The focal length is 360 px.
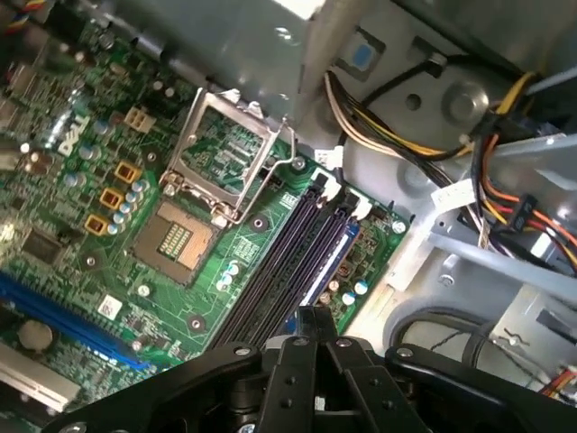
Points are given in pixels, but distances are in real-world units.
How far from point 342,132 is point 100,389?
8.80 inches

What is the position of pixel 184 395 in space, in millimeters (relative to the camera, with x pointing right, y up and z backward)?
(-27, -44, -90)

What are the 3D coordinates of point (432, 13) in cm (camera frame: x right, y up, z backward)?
(8.5, 12.3, -20.9)

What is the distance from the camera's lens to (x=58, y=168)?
0.695ft

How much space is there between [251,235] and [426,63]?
0.494ft

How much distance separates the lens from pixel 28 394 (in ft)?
0.697

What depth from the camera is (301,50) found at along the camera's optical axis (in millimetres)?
87

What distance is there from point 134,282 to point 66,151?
0.089 meters

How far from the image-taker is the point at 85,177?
0.213 m

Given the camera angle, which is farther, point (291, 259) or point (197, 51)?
point (291, 259)

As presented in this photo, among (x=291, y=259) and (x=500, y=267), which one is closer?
(x=500, y=267)

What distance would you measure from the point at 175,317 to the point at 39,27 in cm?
17.3

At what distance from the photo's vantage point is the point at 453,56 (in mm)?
215

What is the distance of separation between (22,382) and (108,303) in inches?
2.57

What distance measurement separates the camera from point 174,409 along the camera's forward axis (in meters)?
0.088

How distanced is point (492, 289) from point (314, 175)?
142 millimetres

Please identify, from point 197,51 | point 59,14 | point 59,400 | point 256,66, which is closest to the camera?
point 256,66

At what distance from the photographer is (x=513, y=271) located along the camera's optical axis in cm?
13.6

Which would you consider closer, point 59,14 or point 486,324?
point 59,14

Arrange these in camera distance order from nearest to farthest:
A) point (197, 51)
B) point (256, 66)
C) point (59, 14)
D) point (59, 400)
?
point (256, 66), point (197, 51), point (59, 14), point (59, 400)

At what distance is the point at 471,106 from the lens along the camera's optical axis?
223 millimetres

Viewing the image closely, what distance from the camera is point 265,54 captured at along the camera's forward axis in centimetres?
10.6

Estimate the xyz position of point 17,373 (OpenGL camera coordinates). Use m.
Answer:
(-0.163, -0.091, -0.211)
